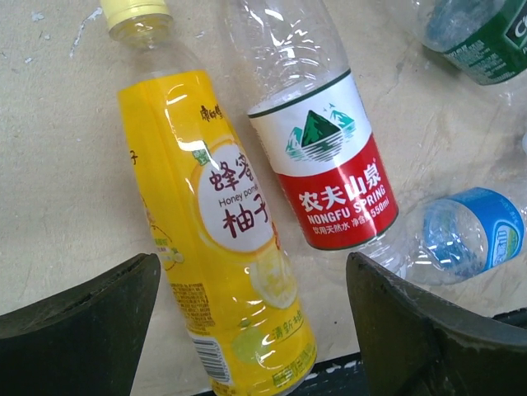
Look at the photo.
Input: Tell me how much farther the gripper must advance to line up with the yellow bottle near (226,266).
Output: 0.9 cm
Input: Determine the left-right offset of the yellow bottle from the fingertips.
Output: 1.3 cm left
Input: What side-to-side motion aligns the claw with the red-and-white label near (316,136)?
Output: 3.2 cm right
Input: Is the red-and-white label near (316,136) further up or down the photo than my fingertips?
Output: up
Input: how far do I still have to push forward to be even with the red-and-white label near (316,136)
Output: 6.5 cm
